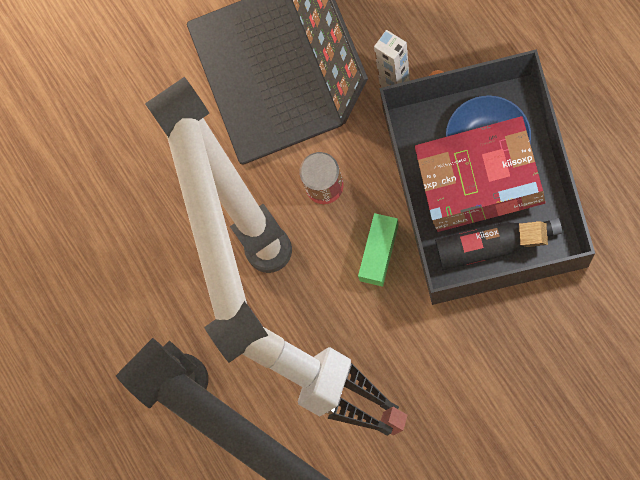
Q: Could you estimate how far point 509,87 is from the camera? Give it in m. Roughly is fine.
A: 2.5
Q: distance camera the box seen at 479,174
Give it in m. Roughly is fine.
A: 2.4
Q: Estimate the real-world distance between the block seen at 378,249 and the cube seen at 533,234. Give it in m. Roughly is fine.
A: 0.3
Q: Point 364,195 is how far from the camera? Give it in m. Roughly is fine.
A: 2.5
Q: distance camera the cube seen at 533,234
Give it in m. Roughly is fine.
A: 2.4
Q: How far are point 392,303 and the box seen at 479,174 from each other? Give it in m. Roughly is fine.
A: 0.3
